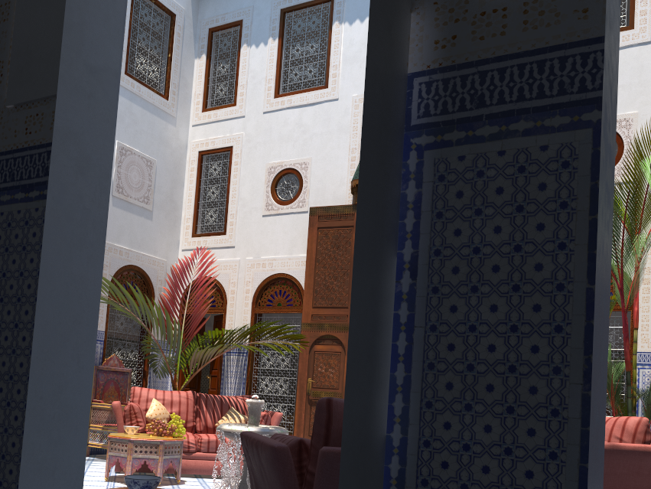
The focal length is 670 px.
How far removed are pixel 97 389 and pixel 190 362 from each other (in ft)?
3.73

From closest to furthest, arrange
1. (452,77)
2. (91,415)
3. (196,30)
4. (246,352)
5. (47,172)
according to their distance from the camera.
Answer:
(452,77)
(47,172)
(91,415)
(246,352)
(196,30)

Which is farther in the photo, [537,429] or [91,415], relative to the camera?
[91,415]

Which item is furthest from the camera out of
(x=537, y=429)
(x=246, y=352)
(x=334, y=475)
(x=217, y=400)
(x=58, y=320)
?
(x=246, y=352)

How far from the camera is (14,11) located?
1.70 m

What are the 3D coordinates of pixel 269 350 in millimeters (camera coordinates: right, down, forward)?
(-791, 1487, 9373)

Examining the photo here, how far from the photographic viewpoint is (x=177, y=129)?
302 inches

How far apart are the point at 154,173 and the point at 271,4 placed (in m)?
2.19

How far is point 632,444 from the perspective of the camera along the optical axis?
3.47m

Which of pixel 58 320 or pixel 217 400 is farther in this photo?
pixel 217 400

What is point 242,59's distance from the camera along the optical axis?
25.1 ft

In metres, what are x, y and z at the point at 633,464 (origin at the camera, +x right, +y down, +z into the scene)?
(1.65, 1.17, 3.45)

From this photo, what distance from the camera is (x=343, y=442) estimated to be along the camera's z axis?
88 cm

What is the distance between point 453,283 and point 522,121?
0.25m

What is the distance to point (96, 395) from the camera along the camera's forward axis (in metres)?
6.18

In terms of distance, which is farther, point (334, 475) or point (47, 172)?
point (334, 475)

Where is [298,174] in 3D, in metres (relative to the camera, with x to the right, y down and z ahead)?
(-0.27, -0.69, 6.95)

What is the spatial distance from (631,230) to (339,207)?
285 centimetres

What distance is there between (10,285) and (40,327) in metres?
0.34

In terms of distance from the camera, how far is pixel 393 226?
1.06 meters

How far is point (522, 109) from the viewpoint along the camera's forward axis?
1.02 meters

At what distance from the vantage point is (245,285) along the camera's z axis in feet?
22.8

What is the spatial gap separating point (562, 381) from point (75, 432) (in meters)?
0.92
